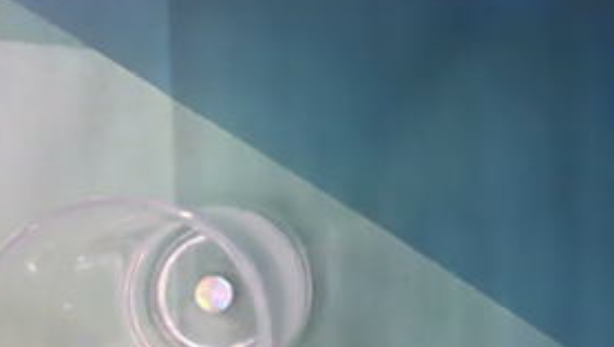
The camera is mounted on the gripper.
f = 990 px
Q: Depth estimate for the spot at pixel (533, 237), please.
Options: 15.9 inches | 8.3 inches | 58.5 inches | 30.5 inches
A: 15.9 inches
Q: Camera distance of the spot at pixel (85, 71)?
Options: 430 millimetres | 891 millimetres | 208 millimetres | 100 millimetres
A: 430 millimetres
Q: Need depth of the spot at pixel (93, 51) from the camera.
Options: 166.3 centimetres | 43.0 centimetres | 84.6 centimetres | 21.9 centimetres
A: 43.0 centimetres
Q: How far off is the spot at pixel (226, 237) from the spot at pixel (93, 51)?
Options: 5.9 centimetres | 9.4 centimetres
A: 9.4 centimetres
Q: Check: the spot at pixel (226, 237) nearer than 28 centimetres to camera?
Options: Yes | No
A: No
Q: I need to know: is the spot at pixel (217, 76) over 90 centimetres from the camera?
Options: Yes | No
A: No
